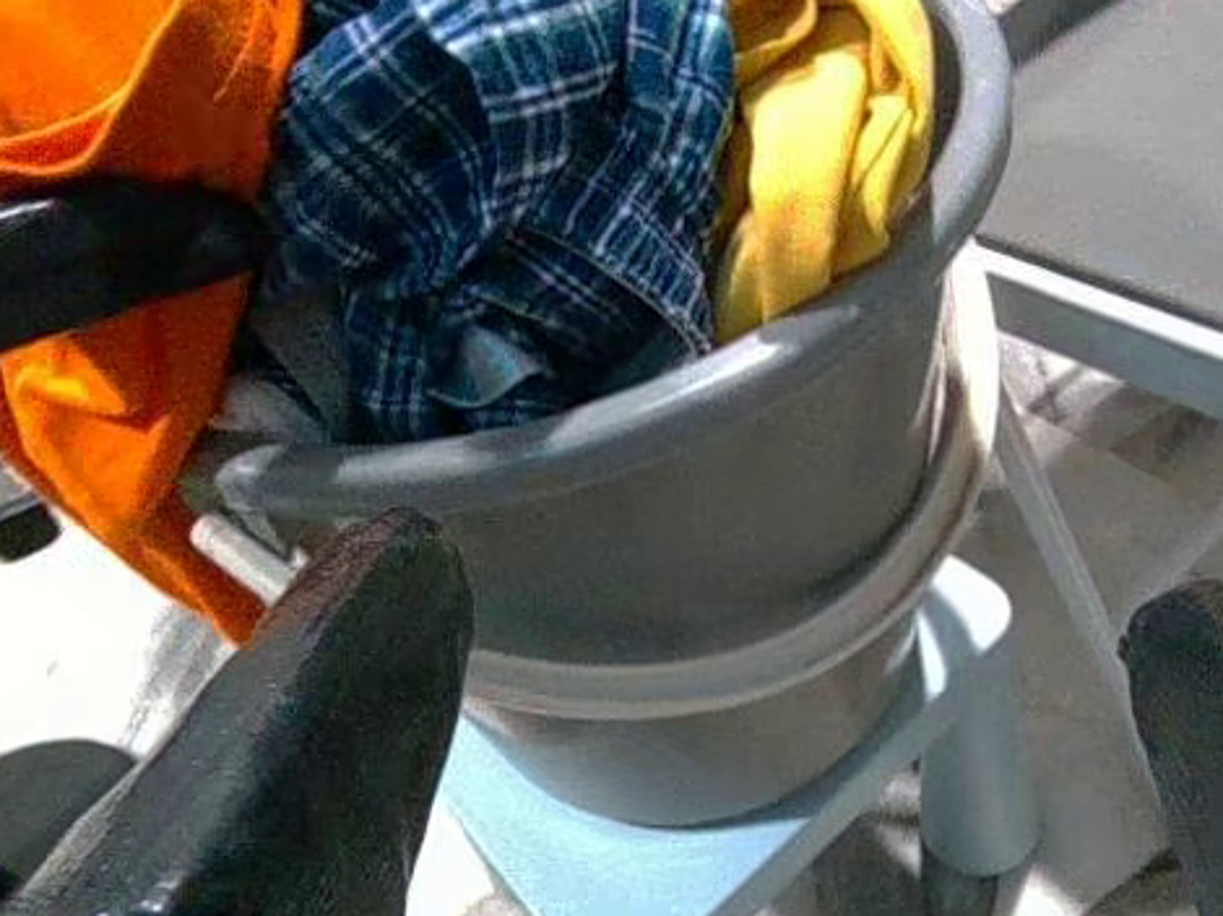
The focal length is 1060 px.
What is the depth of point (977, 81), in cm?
29.1
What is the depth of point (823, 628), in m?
0.354
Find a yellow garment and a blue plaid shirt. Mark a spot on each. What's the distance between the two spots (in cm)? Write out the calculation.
Yellow garment: at (831, 141), depth ≈ 25.8 cm
Blue plaid shirt: at (495, 152), depth ≈ 24.9 cm
Difference across the image ≈ 8.1 cm
Depth difference = 25.8 − 24.9 = 0.9 cm
Straight-line distance = √(difference across the image² + depth difference²) = √(8.1² + 0.9²) = 8.1 cm
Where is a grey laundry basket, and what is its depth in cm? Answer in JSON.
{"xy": [670, 519], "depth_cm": 29.2}
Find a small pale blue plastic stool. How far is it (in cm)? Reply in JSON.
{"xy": [641, 906], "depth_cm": 52.5}
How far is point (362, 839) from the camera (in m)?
0.075
